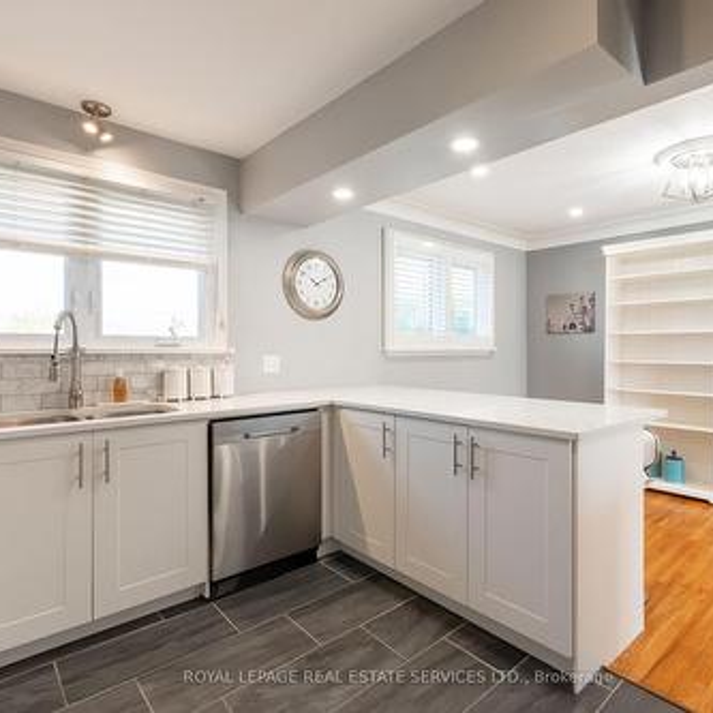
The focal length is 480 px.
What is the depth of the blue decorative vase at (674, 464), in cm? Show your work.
Edges: (673, 449), (673, 483)
Real size ≈ 29.7 cm
Size in pixels = 483 - 449 = 34 px
Depth = focal length × real size / size in pixels = 480 × 29.7 / 34 = 419.3 cm
